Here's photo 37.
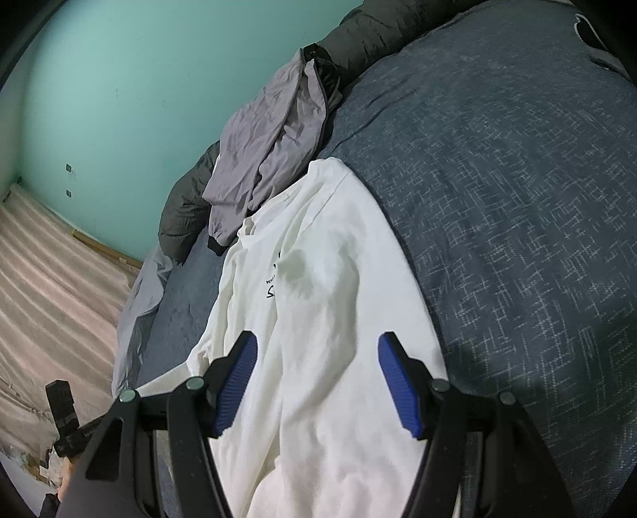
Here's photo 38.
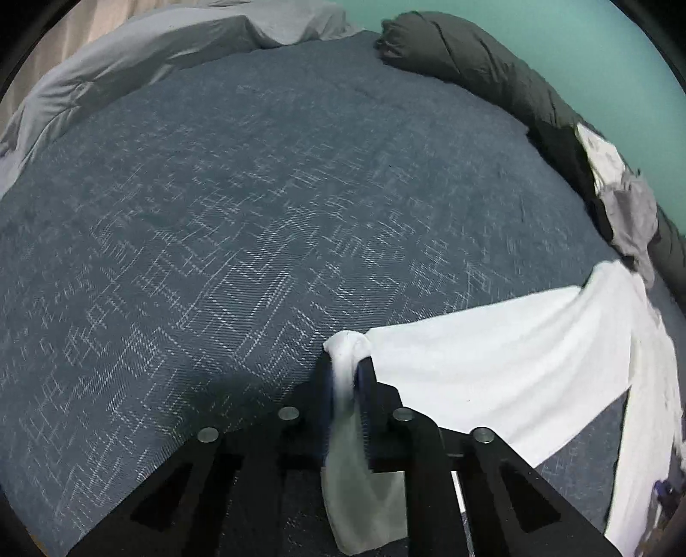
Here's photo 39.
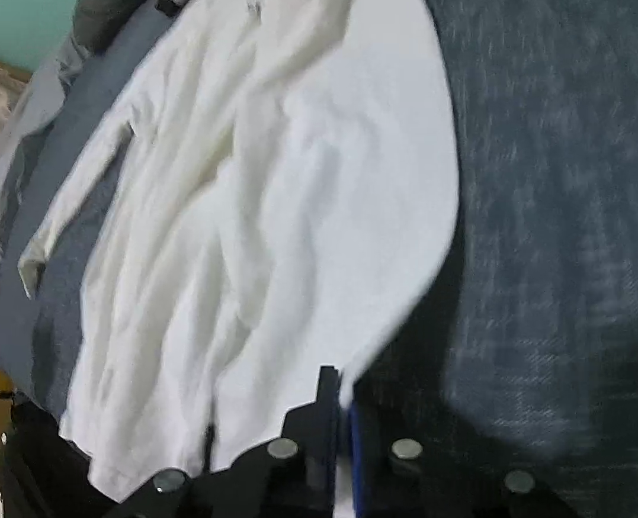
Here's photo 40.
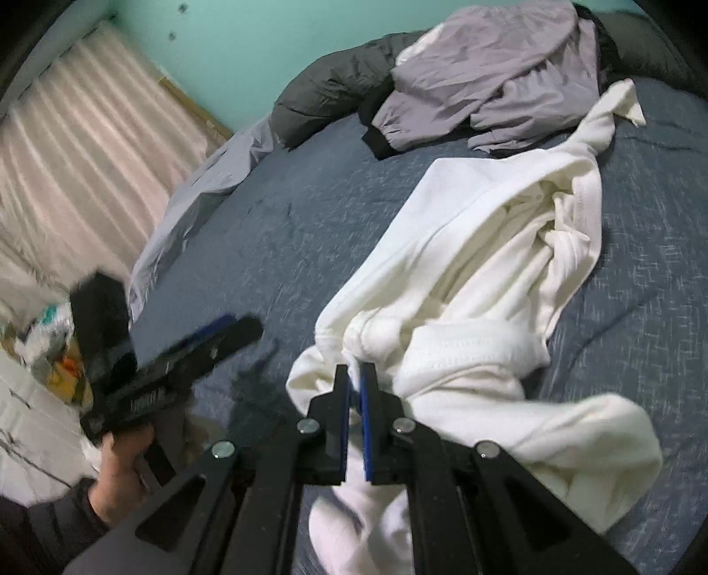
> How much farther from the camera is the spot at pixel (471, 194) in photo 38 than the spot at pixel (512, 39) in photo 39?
7.5cm
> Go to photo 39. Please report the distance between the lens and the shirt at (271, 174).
approx. 20.8cm
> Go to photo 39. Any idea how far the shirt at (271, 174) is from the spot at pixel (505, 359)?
approx. 15.8cm
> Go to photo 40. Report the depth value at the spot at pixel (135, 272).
approx. 79.4cm
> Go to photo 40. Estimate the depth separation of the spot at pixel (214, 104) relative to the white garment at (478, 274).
approx. 117.4cm
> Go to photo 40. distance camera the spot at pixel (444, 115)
approx. 31.4cm
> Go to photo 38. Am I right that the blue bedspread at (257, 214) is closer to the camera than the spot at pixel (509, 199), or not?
yes
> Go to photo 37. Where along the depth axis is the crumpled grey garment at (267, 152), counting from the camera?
approx. 50.7cm
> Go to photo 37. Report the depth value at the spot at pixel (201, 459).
approx. 4.3cm
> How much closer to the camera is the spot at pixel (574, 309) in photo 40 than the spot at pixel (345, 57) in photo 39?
8.0cm
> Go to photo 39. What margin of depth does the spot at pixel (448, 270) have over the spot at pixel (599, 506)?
approx. 6.4cm
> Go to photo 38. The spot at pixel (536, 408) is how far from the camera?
approx. 12.8cm
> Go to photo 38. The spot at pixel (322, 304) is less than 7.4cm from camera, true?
no
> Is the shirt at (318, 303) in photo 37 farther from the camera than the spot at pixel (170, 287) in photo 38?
yes
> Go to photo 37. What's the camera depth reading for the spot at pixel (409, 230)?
approx. 21.2cm
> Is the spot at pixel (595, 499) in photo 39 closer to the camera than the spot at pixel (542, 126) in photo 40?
yes
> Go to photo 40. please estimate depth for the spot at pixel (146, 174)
approx. 116.7cm
